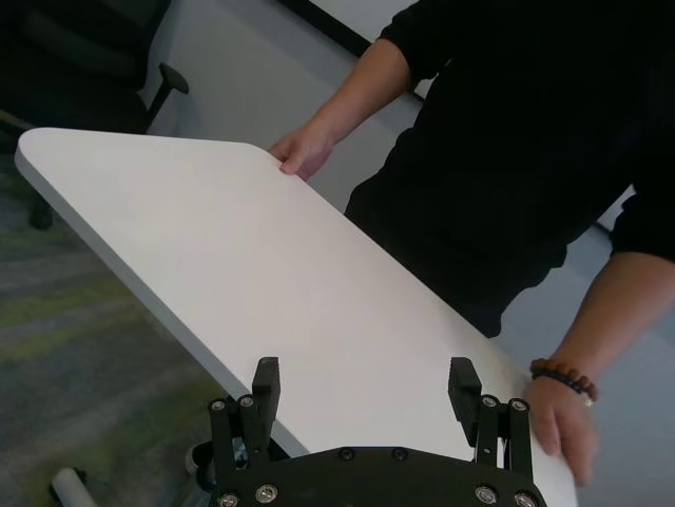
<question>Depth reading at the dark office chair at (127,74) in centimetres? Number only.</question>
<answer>160.4</answer>
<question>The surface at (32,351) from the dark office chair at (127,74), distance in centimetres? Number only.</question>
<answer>110.8</answer>
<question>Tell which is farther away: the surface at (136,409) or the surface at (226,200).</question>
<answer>surface at (136,409)</answer>
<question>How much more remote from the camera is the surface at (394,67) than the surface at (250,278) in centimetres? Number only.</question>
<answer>32.3</answer>
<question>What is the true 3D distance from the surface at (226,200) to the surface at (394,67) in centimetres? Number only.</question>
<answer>41.3</answer>
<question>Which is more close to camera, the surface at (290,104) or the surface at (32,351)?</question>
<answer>surface at (32,351)</answer>
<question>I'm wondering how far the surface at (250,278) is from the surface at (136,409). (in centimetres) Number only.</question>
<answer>88.8</answer>
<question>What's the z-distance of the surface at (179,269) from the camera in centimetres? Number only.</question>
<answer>33.3</answer>
